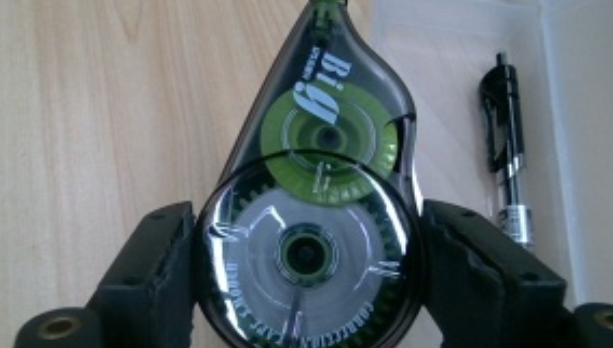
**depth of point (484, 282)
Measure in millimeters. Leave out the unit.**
73

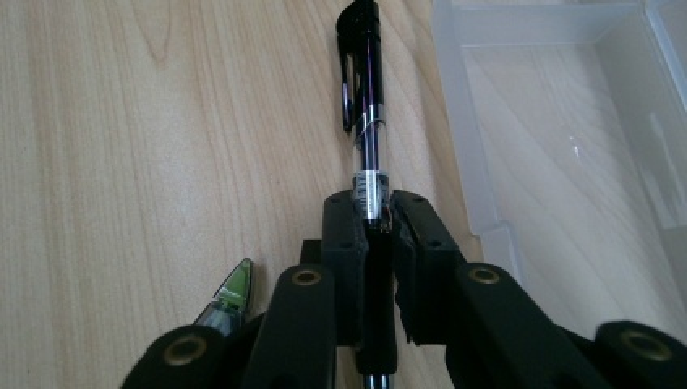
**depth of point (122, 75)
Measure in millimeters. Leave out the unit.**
122

